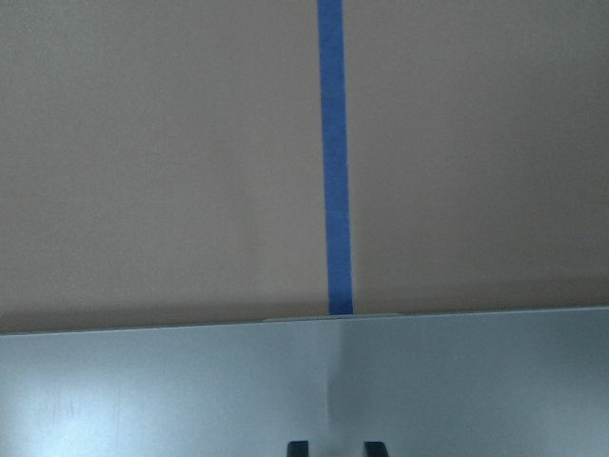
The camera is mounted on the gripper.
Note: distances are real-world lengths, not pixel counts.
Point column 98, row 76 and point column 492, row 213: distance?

18 cm

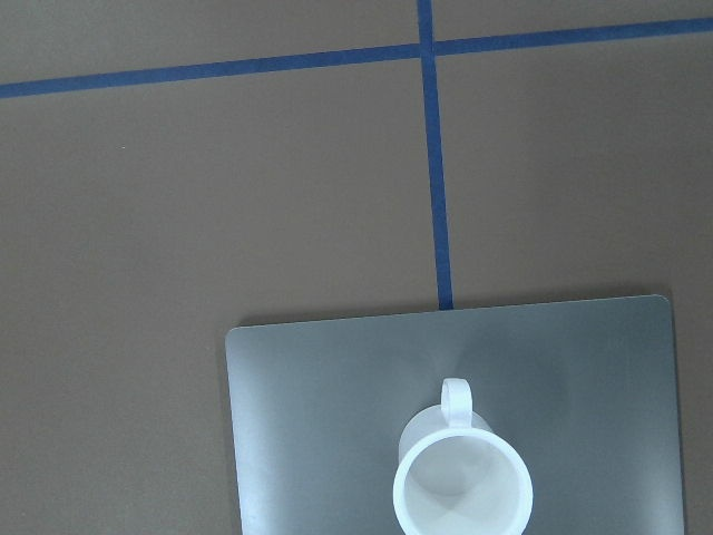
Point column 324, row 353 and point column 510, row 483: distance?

14 cm

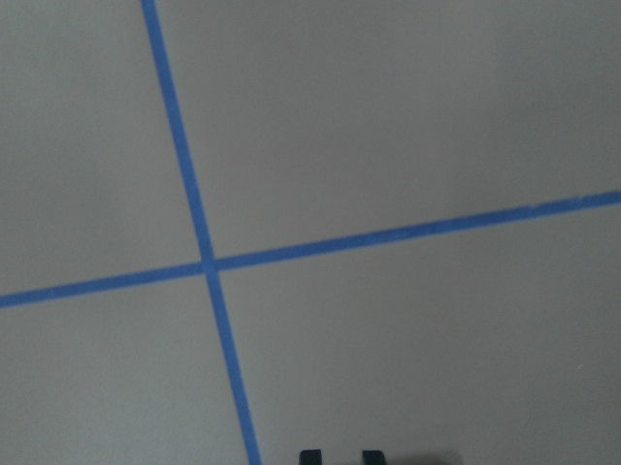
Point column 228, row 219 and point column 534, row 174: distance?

21 cm

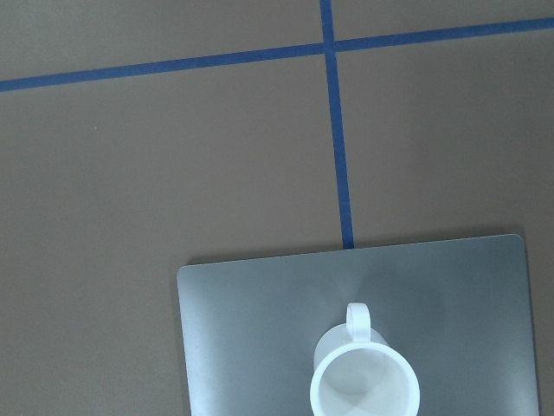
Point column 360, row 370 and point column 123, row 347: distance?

21 cm

